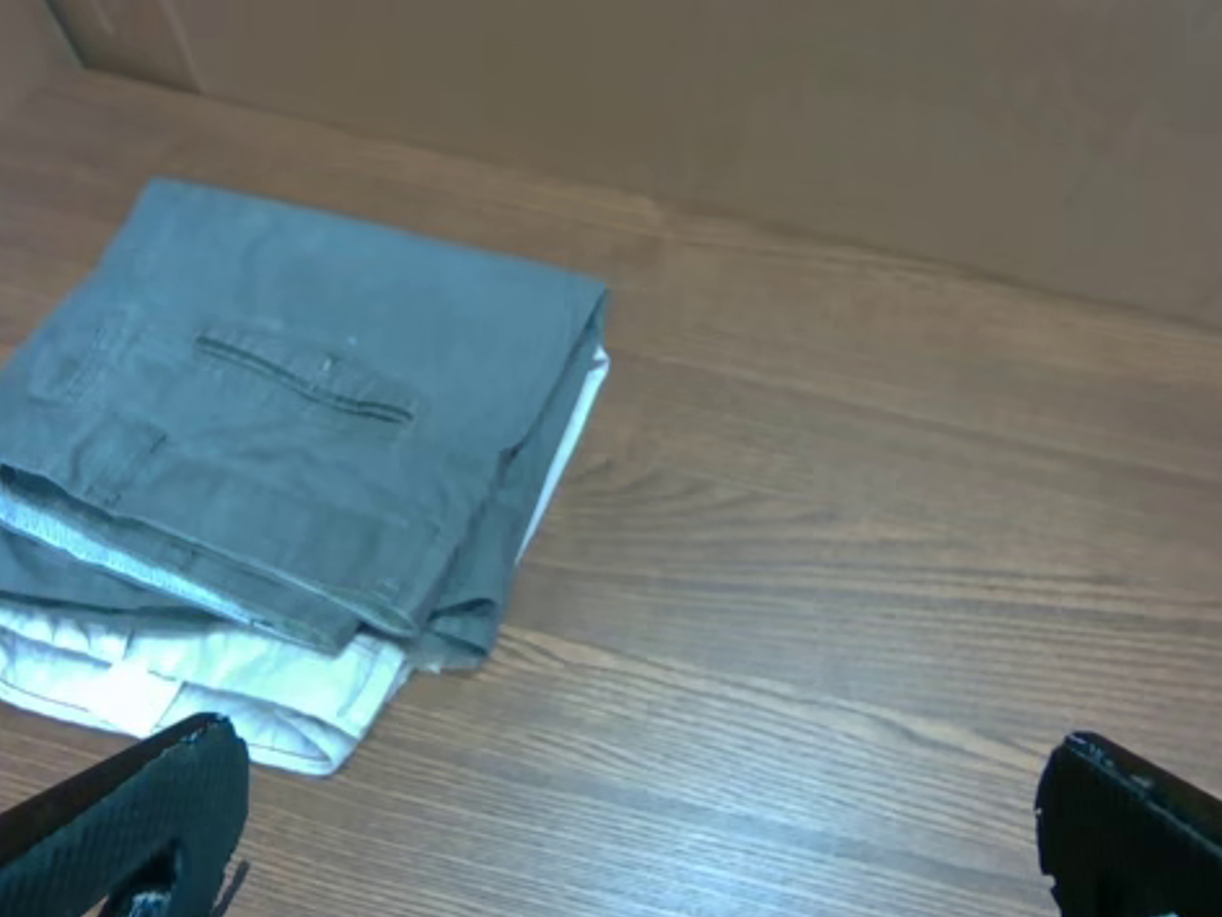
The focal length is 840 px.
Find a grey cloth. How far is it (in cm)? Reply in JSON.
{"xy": [252, 452], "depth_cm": 42.1}
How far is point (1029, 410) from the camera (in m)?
0.594
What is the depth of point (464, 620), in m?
0.413
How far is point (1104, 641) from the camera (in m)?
0.503
